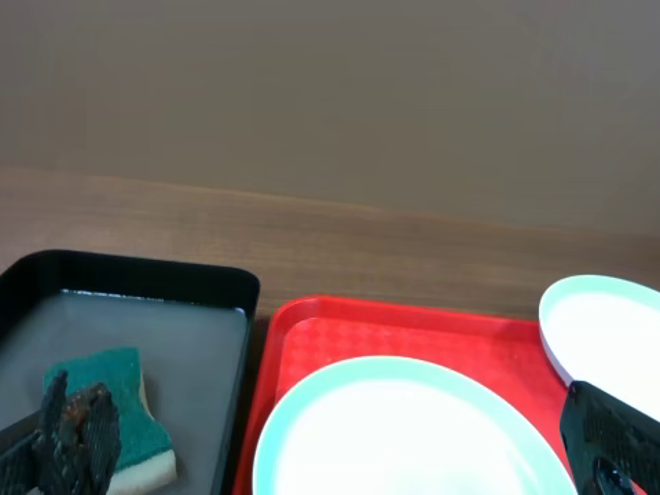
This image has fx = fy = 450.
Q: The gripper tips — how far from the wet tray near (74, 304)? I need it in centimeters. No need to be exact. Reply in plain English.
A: The gap between the jaw tips and the wet tray near (74, 304) is about 33 centimeters.
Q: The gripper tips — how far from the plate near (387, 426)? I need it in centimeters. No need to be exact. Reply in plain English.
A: The gap between the jaw tips and the plate near (387, 426) is about 22 centimeters.
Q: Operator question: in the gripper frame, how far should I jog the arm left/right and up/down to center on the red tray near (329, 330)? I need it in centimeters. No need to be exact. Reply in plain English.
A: In the gripper's own frame, pointing the fingers straight at the red tray near (329, 330) calls for a shift of 1 centimeter to the left and 15 centimeters down.
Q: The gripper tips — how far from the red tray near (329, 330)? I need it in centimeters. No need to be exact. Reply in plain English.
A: The gap between the jaw tips and the red tray near (329, 330) is about 28 centimeters.
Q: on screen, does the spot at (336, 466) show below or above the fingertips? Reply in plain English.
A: The spot at (336, 466) appears below the fingertips in the image.
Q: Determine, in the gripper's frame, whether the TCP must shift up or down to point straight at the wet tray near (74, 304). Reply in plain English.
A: In the end effector's frame, the vertical direction toward the wet tray near (74, 304) is down.
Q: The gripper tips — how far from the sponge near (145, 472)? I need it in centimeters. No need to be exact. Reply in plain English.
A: The gap between the jaw tips and the sponge near (145, 472) is about 18 centimeters.
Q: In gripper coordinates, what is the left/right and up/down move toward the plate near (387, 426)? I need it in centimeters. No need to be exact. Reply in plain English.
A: To center the plate near (387, 426) on the tool axis, the gripper moves 3 centimeters right and 16 centimeters down.
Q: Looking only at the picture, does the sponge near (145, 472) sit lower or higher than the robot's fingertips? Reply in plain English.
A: The sponge near (145, 472) is lower in the picture.
